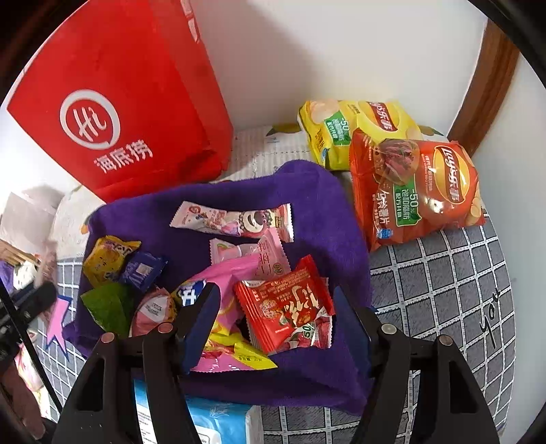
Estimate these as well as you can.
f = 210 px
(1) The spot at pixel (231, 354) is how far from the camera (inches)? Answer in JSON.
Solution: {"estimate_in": 6}
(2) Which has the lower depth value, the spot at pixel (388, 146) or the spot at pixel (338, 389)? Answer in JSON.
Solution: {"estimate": "spot at pixel (338, 389)"}
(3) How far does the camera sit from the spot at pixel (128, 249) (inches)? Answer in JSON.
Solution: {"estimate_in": 8}
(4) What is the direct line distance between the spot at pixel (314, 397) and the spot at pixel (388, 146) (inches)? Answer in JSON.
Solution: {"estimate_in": 9}
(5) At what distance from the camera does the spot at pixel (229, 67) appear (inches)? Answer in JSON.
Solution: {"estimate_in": 8}
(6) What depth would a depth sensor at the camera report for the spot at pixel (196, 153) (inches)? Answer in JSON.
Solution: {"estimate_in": 8}
